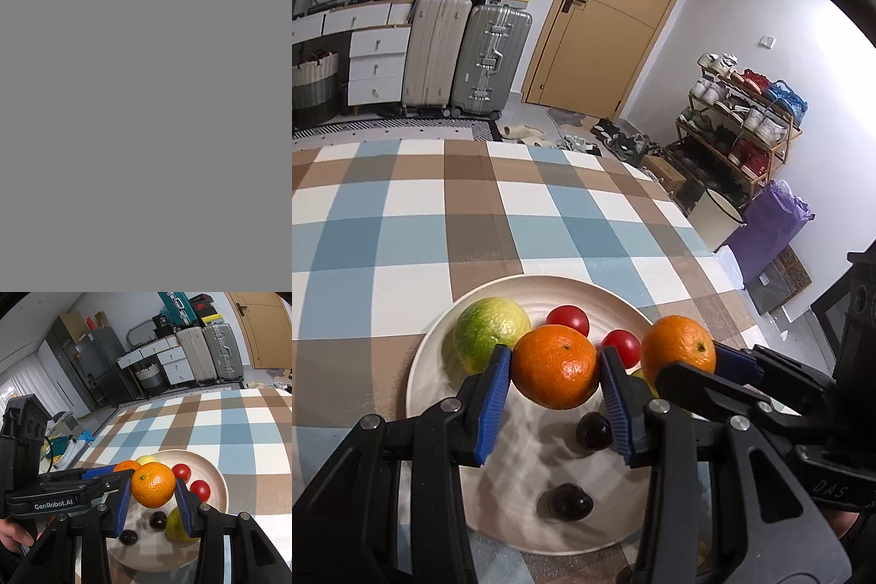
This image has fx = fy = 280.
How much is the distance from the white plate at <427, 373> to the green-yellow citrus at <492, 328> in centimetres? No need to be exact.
approx. 5 cm
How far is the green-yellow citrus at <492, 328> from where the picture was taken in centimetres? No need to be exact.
approx. 14 cm
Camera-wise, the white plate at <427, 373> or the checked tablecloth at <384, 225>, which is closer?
the white plate
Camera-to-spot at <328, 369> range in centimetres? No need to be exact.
approx. 12 cm
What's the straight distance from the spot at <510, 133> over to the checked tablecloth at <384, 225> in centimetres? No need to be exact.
approx. 134 cm
